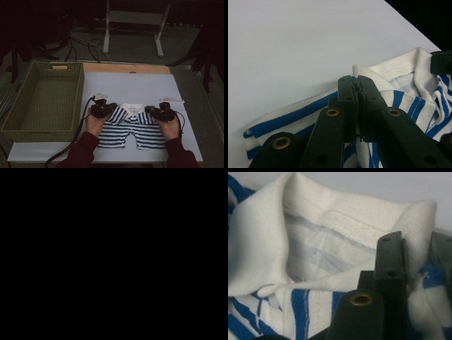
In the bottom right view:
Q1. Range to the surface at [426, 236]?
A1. 10.3 cm

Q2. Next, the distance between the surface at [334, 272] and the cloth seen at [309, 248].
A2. 3.0 cm

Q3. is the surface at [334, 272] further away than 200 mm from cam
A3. no

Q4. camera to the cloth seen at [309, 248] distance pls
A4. 16.4 cm

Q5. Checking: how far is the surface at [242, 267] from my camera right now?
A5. 17.5 cm

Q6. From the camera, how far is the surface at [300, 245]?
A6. 16.9 cm

